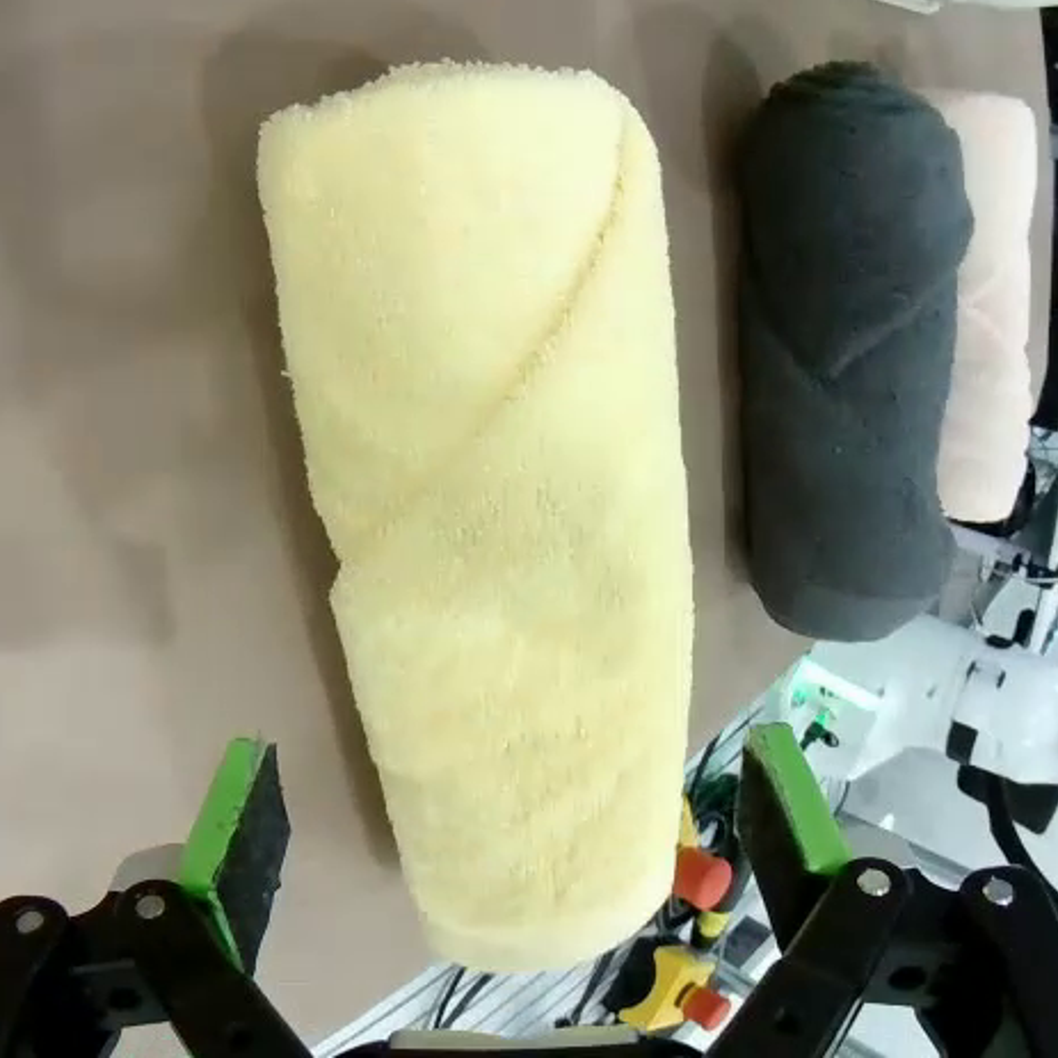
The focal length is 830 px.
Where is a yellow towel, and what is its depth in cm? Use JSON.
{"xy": [490, 487], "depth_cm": 14.2}
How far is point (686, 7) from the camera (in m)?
0.23
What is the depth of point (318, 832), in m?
0.22
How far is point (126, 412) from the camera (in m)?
0.16
